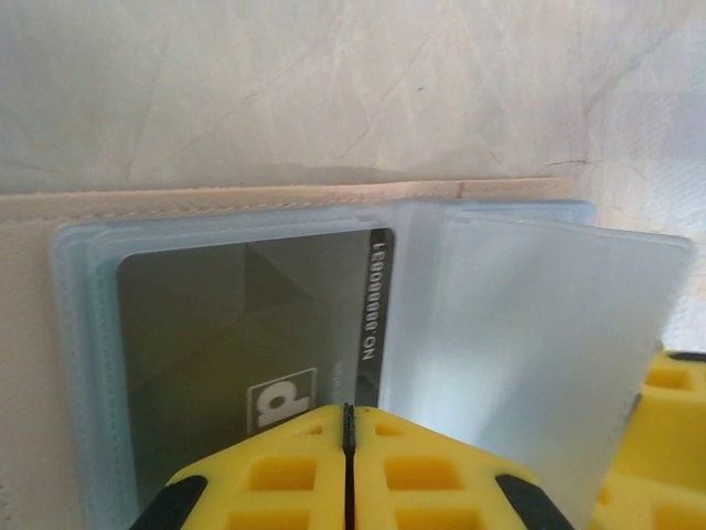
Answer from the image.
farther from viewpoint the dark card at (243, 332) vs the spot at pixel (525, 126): The spot at pixel (525, 126)
